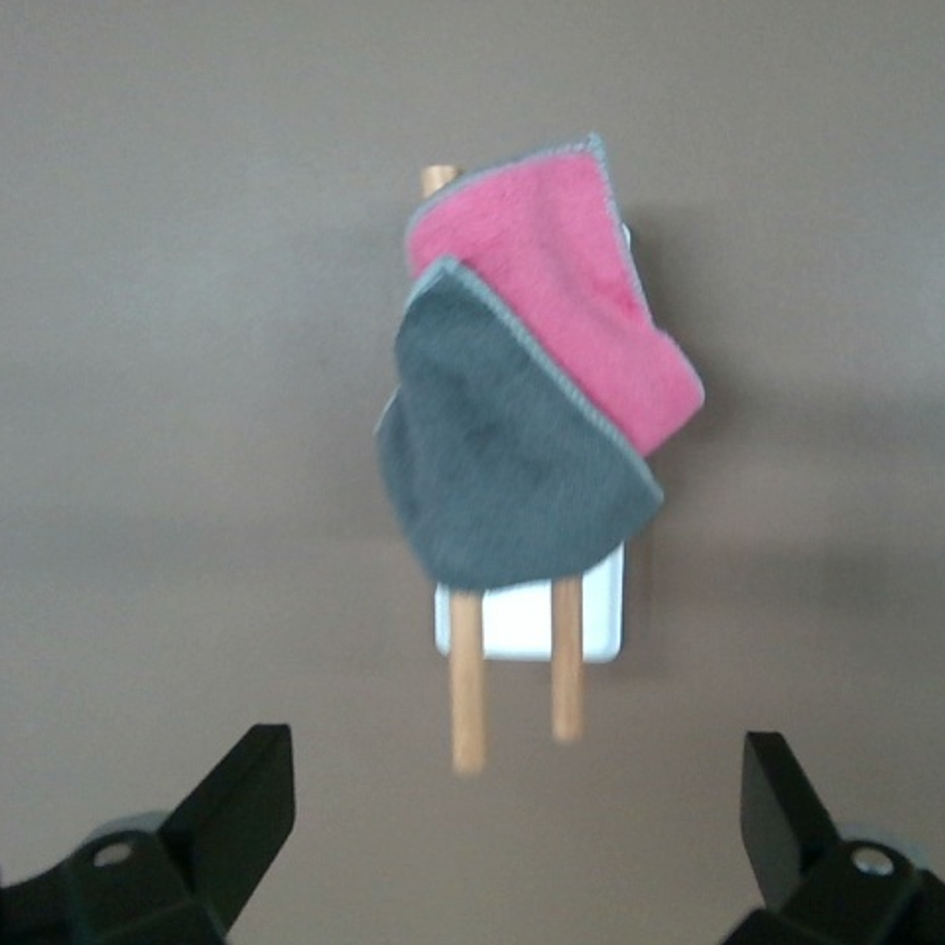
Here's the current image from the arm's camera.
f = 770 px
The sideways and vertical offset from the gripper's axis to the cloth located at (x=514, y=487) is 0.4 inches to the left and 1.9 inches up.
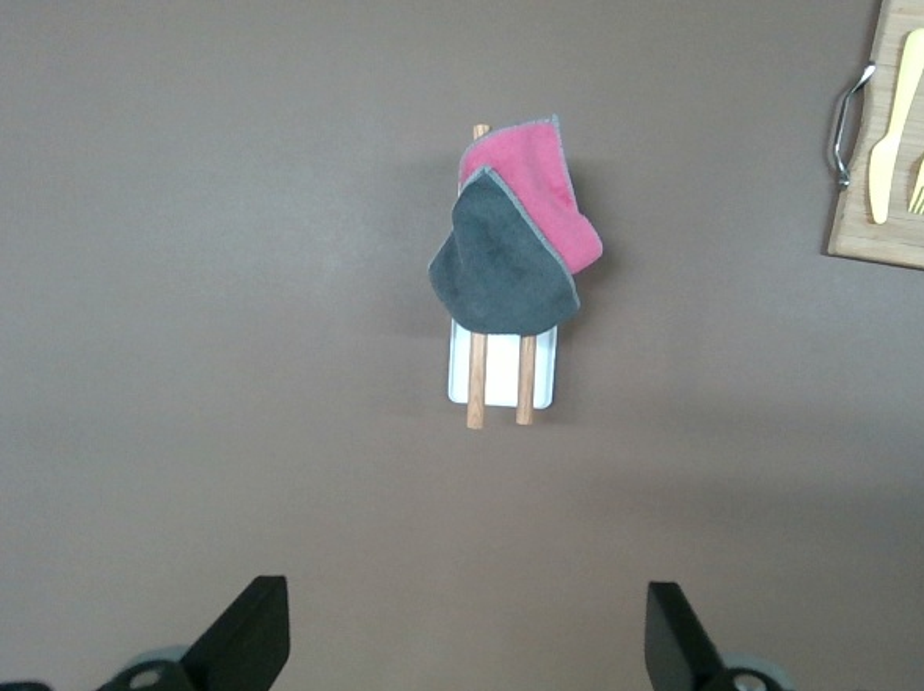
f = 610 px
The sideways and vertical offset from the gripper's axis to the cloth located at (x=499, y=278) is 0.2 inches to the right and 4.6 inches up.
